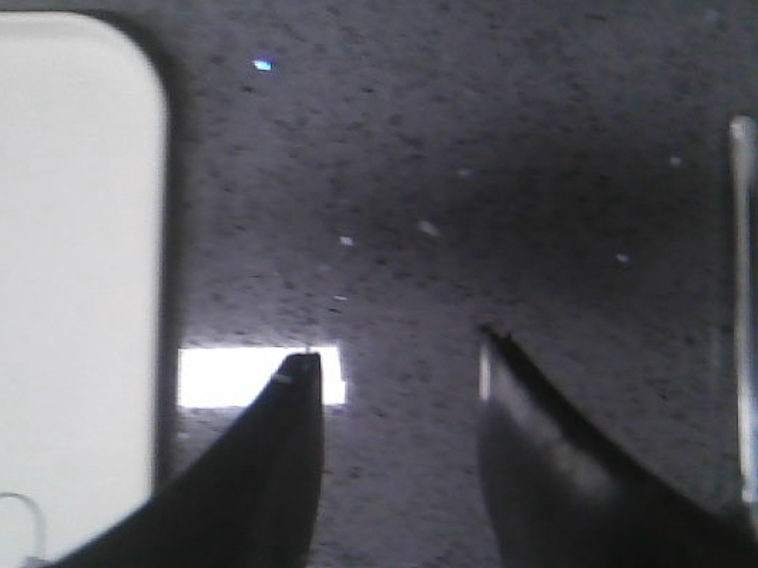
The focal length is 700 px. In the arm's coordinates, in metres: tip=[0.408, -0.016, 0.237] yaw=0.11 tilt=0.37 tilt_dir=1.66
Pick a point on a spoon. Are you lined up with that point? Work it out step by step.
Spoon: at (744, 311)
Where the gripper would land: (402, 309)
Offset right in the picture: about 0.117 m
Offset up in the picture: about -0.005 m
Picture right, in the arm's axes = (cos(yaw), sin(yaw)) = (cos(0.11), sin(0.11)) = (0.994, 0.110)
Picture up, in the arm's axes = (-sin(yaw), cos(yaw)) = (-0.110, 0.994)
Move = offset right * picture right + offset up * picture up = 0.117 * (0.994, 0.110) + (-0.005) * (-0.110, 0.994) = (0.117, 0.008) m
Goal = tip + move = (0.408, -0.016) + (0.117, 0.008) = (0.525, -0.008) m
Distance to move = sqrt(0.117^2 + 0.008^2) = 0.117 m
Lined up (within 0.02 m)? 0.117 >= 0.02, so no
